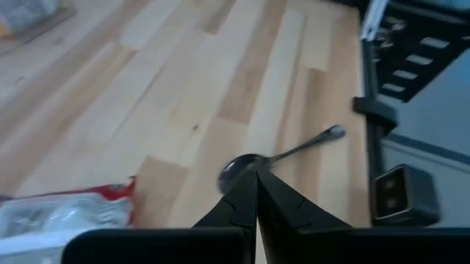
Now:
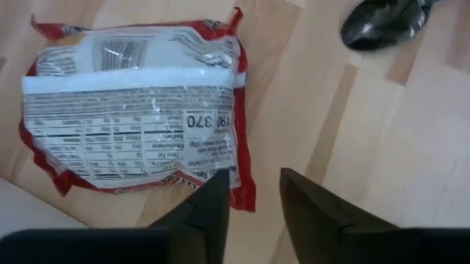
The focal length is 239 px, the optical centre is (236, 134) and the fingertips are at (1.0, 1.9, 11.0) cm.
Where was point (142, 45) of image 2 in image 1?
[49, 212]
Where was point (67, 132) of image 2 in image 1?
out of view
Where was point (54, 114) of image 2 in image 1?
out of view
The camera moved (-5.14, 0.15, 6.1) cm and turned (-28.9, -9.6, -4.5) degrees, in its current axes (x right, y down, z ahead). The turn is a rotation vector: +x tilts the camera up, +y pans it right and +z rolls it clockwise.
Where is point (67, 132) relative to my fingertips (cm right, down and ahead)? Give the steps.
In image 1: out of view, so can't triangulate
Depth by eye ≈ 11.9 cm
Right of the camera = (x − centre x) × depth ÷ focal length = (67 − 236) × 11.9 ÷ 239 = -8.4 cm
Down from the camera = (y − centre y) × depth ÷ focal length = (132 − 134) × 11.9 ÷ 239 = -0.1 cm
From the fingertips = (right, down, depth) − fingertips = (-8.4, -0.1, 11.9) − (1.0, 1.9, 11.0) = (-9.4, -2.0, 0.9) cm
Between the fingers? no
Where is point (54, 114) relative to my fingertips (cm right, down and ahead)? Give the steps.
In image 1: out of view, so can't triangulate
Depth by eye ≈ 11.9 cm
Right of the camera = (x − centre x) × depth ÷ focal length = (54 − 236) × 11.9 ÷ 239 = -9.1 cm
Down from the camera = (y − centre y) × depth ÷ focal length = (114 − 134) × 11.9 ÷ 239 = -1.0 cm
From the fingertips = (right, down, depth) − fingertips = (-9.1, -1.0, 11.9) − (1.0, 1.9, 11.0) = (-10.1, -2.9, 0.9) cm
Between the fingers? no
